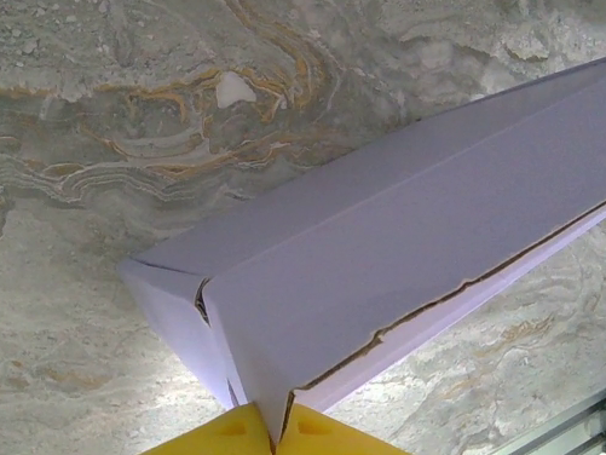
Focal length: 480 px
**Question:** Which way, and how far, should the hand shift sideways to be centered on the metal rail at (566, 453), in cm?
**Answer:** right 24.7

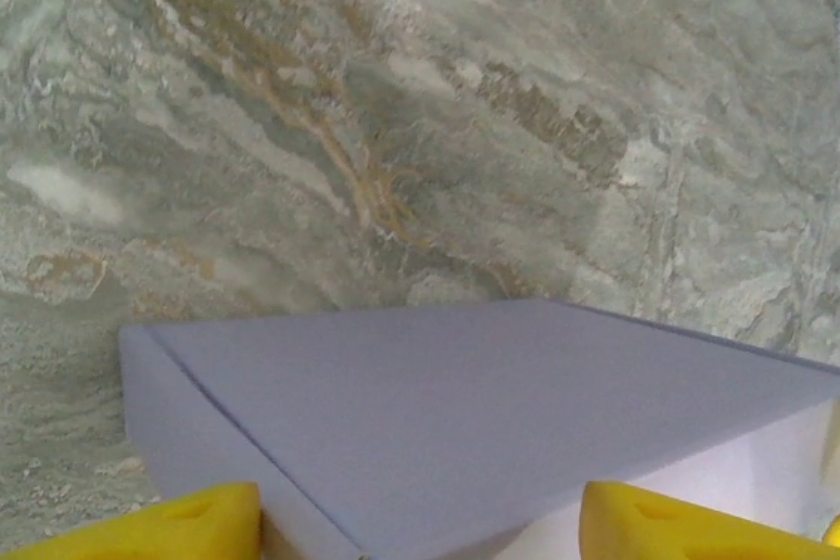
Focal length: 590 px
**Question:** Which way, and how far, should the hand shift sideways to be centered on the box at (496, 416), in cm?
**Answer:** right 1.8

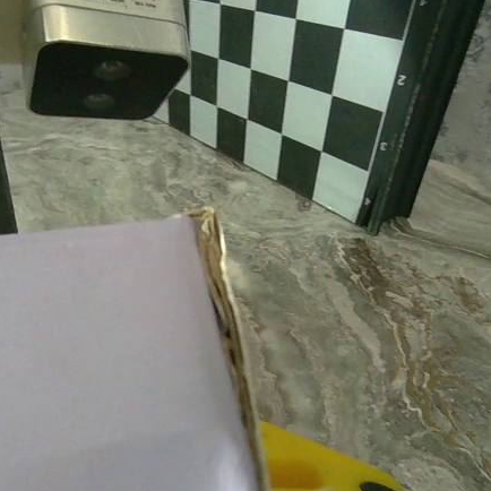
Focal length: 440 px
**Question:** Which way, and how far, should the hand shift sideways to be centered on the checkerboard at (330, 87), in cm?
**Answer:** right 8.8

